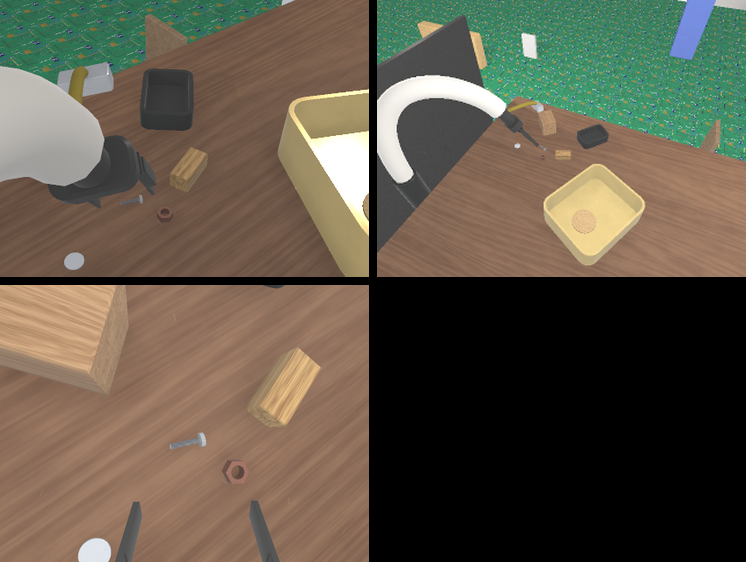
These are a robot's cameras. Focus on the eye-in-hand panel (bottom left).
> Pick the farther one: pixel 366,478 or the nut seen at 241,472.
Pixel 366,478
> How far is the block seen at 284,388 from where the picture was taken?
18.4 cm
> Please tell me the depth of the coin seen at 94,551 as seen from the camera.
17.4 cm
